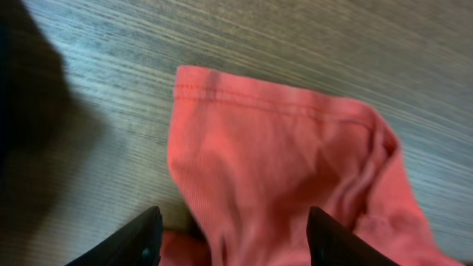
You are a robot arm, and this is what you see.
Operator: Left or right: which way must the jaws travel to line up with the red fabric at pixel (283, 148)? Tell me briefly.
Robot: For the red fabric, it's right.
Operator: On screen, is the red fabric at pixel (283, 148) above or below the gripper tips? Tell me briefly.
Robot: In the shot, the red fabric at pixel (283, 148) is above the gripper tips.
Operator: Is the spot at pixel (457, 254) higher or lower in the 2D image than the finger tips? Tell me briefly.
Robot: The spot at pixel (457, 254) is lower in the 2D image.
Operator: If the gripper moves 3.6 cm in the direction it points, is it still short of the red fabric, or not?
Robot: Yes.
